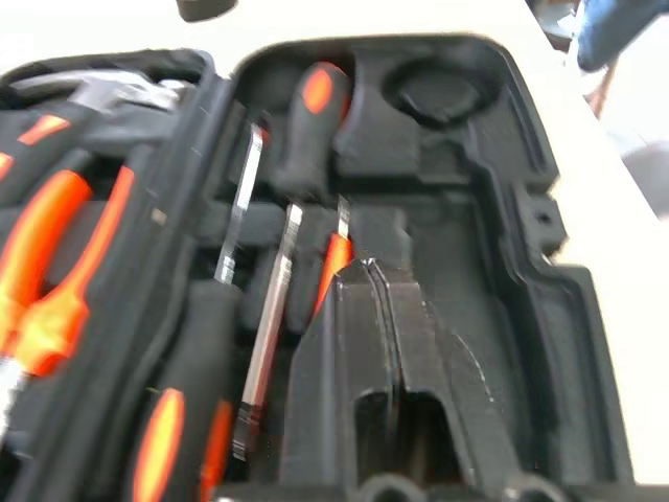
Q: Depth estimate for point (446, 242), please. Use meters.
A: About 0.161 m.
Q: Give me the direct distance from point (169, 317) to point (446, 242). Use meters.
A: About 0.105 m.
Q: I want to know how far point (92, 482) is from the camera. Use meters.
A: About 0.110 m.
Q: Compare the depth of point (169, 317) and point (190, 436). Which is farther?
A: Point (169, 317).
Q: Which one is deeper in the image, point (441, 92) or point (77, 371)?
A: Point (441, 92).
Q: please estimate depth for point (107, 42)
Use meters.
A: About 0.275 m.
